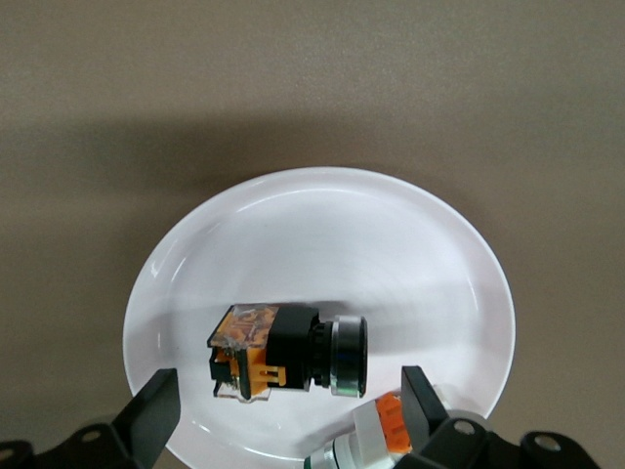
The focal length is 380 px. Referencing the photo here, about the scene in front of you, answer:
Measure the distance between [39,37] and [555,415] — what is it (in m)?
0.317

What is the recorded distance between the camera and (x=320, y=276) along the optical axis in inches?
7.20

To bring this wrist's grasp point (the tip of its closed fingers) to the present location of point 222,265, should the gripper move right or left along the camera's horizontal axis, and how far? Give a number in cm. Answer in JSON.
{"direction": "left", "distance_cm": 3.3}

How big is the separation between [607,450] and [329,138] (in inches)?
9.89

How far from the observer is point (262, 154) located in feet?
0.548

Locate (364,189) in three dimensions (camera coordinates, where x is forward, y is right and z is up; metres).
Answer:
(0.162, 0.021, 0.020)

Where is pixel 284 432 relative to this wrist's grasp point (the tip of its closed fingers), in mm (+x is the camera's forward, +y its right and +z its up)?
(47, -6, -50)

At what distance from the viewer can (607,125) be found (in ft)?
0.552

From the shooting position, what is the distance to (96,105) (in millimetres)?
157

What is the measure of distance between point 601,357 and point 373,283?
0.453ft

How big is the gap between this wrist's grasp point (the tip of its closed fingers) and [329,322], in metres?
0.028

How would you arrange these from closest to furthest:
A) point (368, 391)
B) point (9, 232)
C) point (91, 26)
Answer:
point (91, 26), point (9, 232), point (368, 391)

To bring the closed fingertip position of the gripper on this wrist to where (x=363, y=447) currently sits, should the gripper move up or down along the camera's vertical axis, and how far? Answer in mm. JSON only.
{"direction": "down", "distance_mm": 45}

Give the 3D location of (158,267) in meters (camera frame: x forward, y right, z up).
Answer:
(0.166, -0.069, -0.014)

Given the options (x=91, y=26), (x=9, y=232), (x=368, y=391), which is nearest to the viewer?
(x=91, y=26)

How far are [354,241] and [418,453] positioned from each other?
0.331 feet

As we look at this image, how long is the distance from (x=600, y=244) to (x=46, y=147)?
26.2cm

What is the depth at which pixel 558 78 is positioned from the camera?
6.35 inches

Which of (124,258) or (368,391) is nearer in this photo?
(124,258)

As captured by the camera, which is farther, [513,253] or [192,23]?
[513,253]

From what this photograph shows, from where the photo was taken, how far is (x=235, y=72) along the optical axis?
15.6 centimetres

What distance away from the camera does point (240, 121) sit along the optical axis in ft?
0.531

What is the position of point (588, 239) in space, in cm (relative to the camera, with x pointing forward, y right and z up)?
(18.5, 13.5, -0.2)

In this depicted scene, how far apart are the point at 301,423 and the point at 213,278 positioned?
3.85 inches

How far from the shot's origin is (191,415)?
0.649 feet

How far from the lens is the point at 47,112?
0.516 feet

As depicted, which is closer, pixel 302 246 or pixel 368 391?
pixel 302 246
